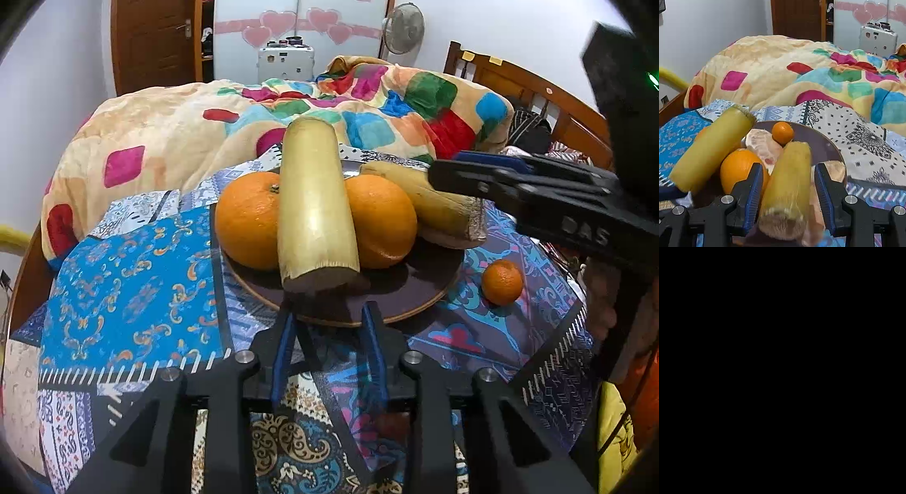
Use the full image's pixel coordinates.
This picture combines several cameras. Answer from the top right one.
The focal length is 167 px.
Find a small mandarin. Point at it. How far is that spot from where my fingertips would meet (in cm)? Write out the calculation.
Where the fingertips would meet: pixel (788, 174), depth: about 12.9 cm
Small mandarin: pixel (783, 133), depth: about 23.4 cm
Ahead = object depth - fingertip depth = 23.4 - 12.9 = 10.5 cm
Right of the fingertips: about -0.7 cm
Down from the fingertips: about -3.0 cm
Distance = sqrt(ahead^2 + right^2 + down^2) = sqrt(10.5^2 + (-0.7)^2 + (-3.0)^2) = 10.9 cm
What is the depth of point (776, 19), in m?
2.247
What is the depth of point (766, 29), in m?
2.381
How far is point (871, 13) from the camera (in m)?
1.316
